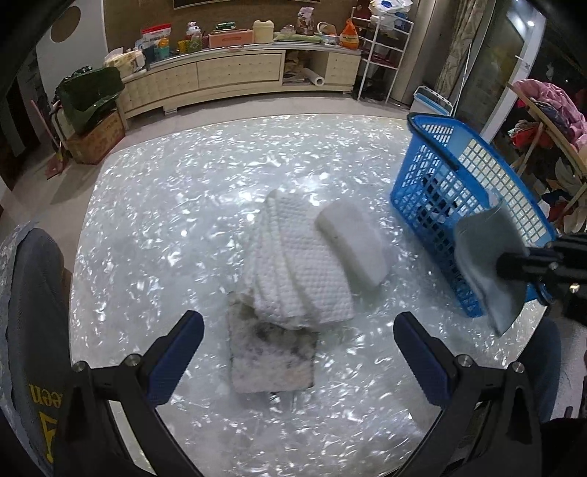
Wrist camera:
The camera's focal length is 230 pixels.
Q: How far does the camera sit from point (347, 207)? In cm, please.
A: Estimated at 22.8 cm.
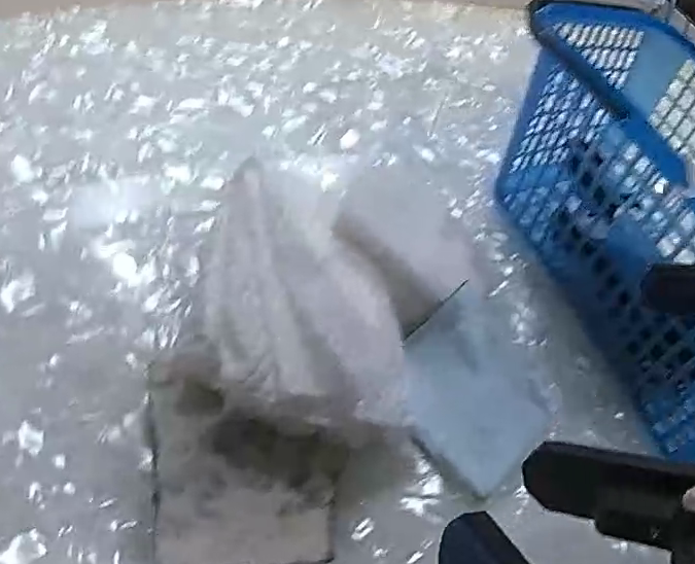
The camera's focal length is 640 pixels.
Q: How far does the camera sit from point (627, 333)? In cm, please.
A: Estimated at 33.1 cm.
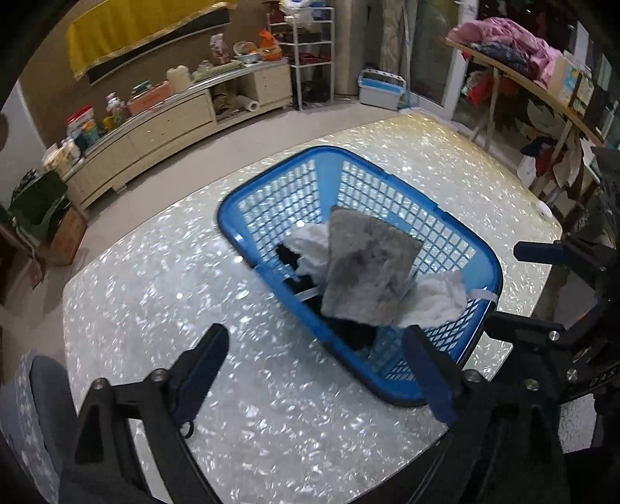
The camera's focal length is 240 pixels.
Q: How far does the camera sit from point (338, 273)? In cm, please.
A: Estimated at 20.0 cm.
